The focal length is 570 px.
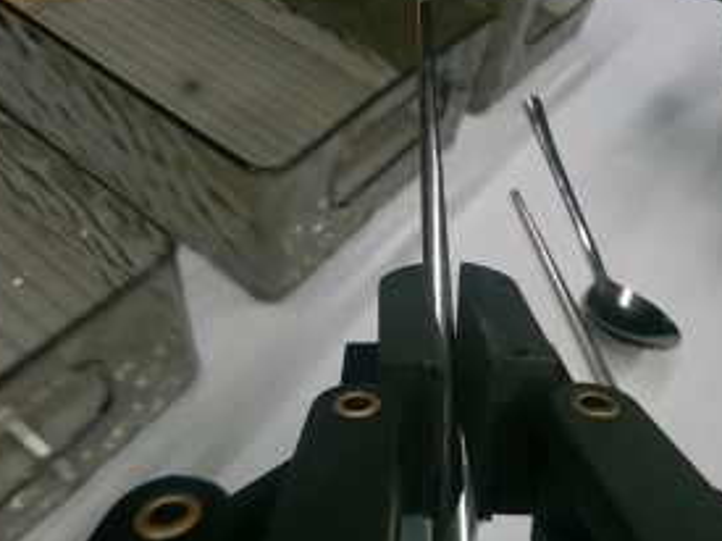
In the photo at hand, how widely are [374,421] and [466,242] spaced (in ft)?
0.70

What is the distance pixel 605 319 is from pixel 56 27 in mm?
333

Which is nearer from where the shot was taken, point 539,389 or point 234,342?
point 539,389

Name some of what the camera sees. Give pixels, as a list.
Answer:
- rod (431, 198)

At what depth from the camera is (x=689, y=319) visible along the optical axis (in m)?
0.26

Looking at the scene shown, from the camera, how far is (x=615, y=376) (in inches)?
9.43

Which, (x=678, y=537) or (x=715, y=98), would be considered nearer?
(x=678, y=537)

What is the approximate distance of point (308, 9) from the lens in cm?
34.0

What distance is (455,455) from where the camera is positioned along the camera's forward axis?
0.09 metres

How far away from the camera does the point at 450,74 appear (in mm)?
248

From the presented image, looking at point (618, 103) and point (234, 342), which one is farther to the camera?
point (618, 103)

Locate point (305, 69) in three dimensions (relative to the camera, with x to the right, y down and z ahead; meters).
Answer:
(-0.032, -0.117, 0.335)

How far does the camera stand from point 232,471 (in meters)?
0.20

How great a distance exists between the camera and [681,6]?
1.450 feet

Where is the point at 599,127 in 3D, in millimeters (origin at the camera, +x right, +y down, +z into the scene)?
(145, -87, 339)

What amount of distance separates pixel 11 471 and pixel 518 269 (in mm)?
209

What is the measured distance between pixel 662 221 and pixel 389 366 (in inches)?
10.84

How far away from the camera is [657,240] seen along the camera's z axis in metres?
0.29
